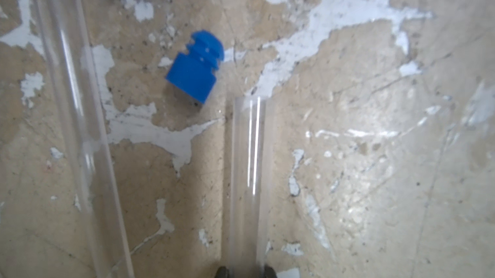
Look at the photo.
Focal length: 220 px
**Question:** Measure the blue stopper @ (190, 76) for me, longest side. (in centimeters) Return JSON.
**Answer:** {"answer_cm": 2.2}

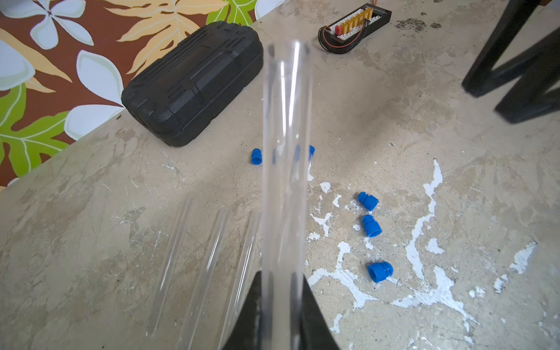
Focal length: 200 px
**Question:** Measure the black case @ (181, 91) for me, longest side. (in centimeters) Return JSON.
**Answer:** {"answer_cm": 24.1}

